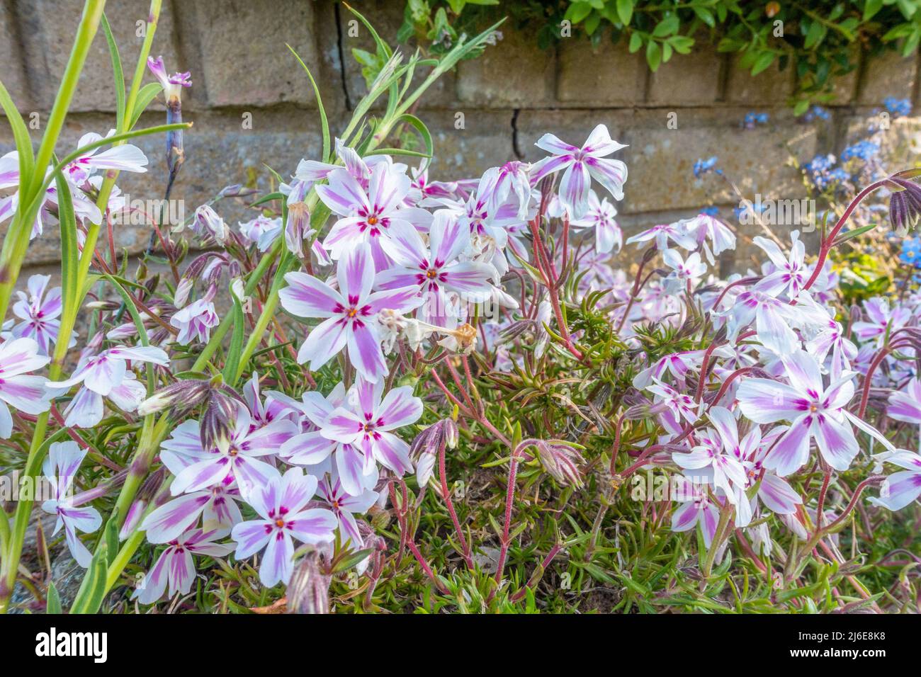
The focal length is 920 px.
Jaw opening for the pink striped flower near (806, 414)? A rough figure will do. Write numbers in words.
Two centimetres
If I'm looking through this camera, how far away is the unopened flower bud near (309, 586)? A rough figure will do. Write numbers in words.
Fourteen centimetres
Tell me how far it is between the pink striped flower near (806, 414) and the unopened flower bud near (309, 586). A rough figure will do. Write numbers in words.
Nine centimetres
